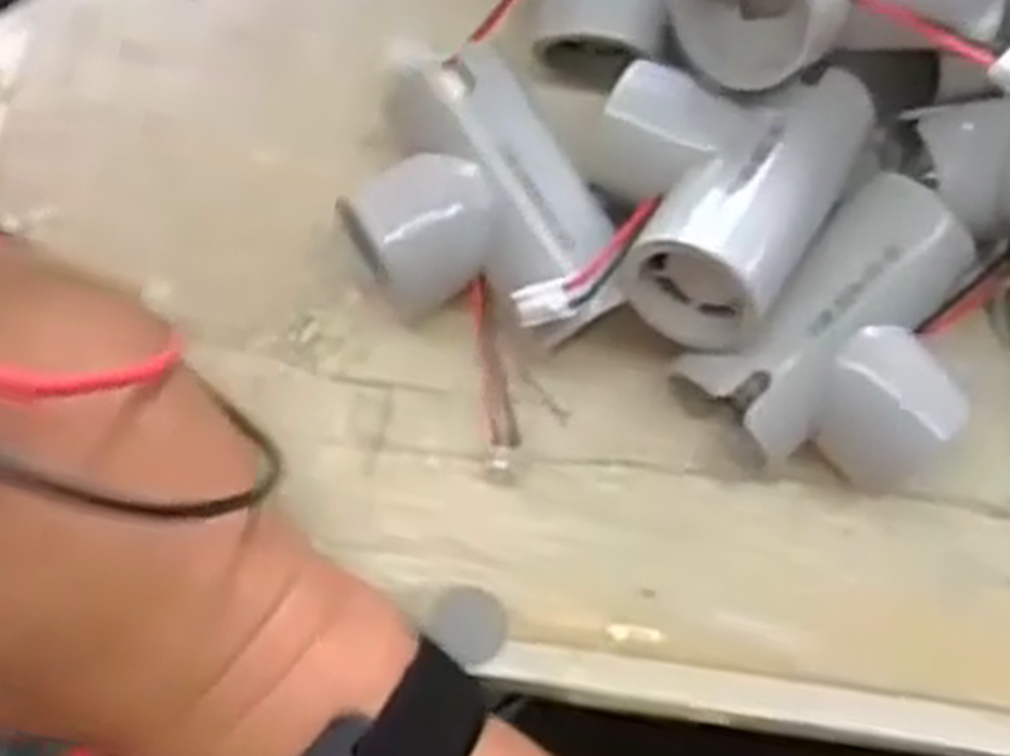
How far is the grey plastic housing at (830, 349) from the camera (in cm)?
34.8
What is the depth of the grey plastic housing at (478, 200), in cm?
35.2
